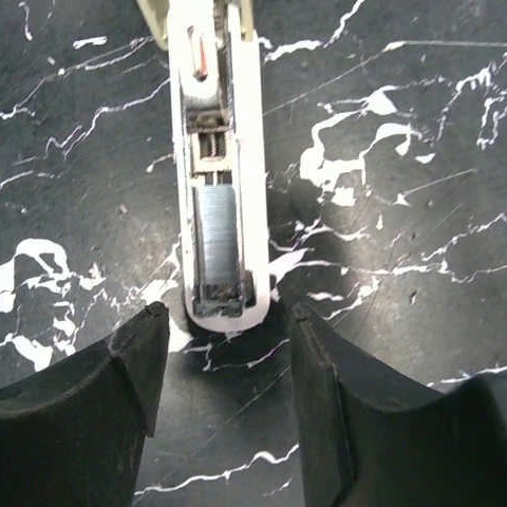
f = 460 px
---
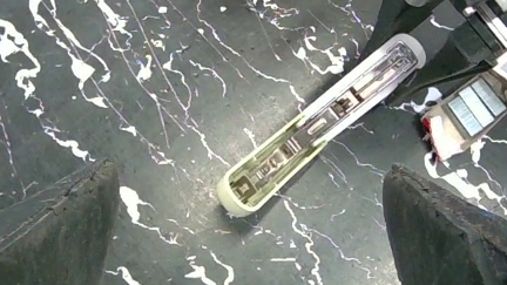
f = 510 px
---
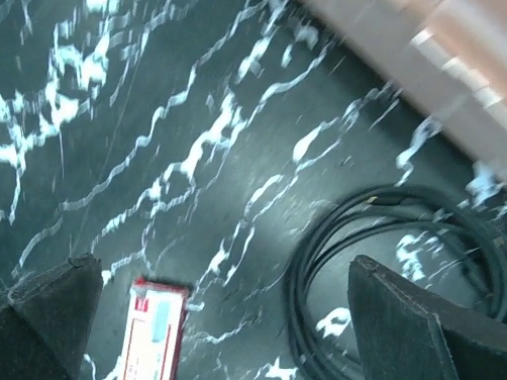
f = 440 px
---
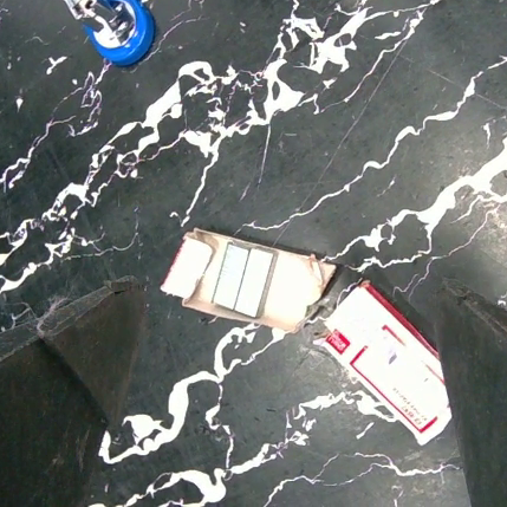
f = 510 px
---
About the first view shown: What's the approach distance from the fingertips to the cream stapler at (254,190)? 2.9 centimeters
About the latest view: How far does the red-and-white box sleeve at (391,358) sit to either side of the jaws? right 4.2 centimeters
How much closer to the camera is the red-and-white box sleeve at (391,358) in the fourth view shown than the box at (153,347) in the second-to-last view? 6.2 centimeters
